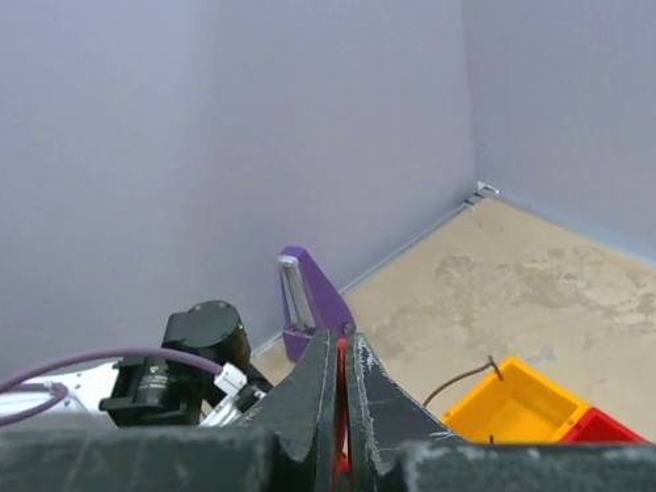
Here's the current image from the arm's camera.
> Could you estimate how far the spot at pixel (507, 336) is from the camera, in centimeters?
79.1 centimeters
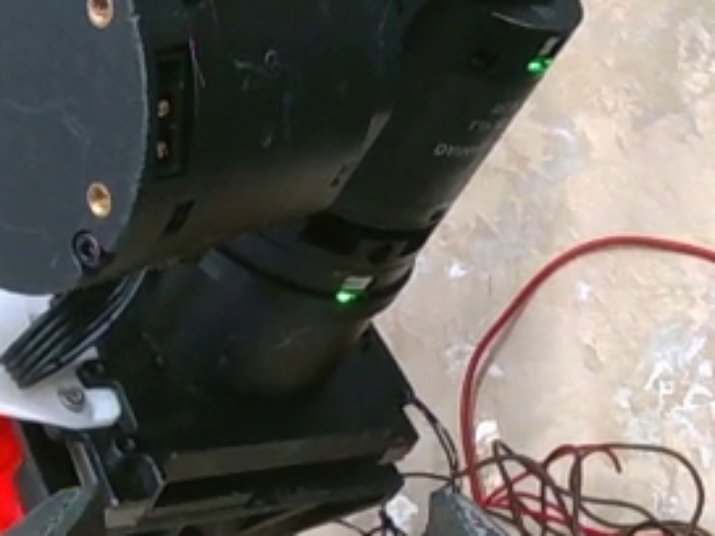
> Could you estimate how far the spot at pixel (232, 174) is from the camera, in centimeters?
13.3 centimeters
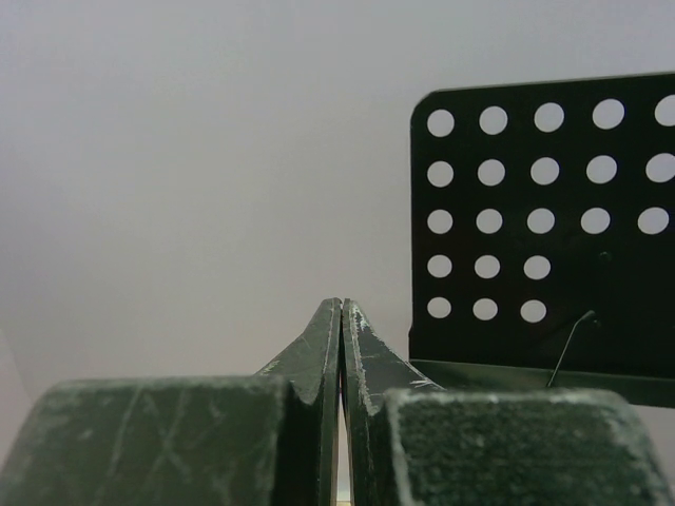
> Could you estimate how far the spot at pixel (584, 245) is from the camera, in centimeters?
35.6 centimeters
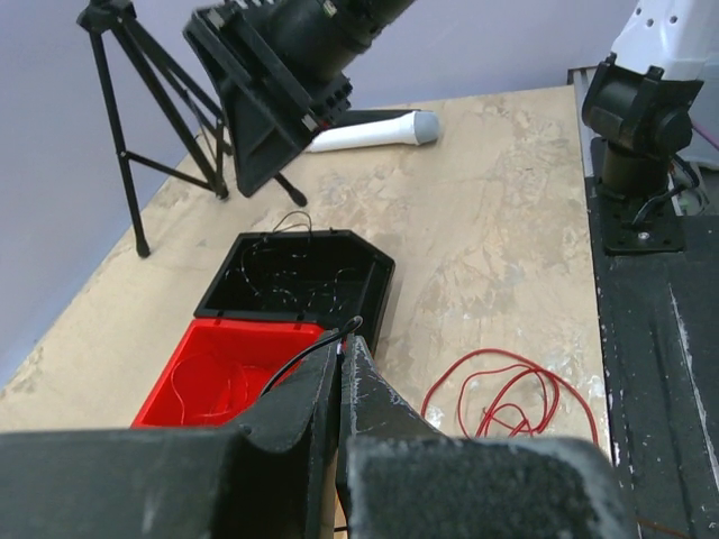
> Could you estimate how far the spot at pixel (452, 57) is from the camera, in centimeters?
71.8 centimeters
